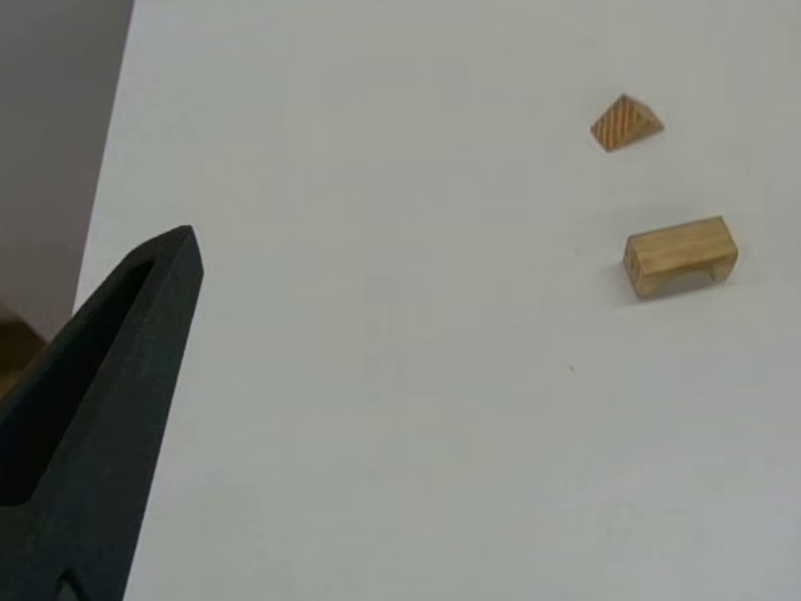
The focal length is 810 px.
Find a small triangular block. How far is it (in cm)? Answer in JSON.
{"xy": [625, 124], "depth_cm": 56.2}
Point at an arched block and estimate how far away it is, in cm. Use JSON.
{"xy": [680, 256], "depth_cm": 48.0}
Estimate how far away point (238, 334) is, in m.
0.504
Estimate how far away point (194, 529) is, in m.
0.443
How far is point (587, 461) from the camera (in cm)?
45.1
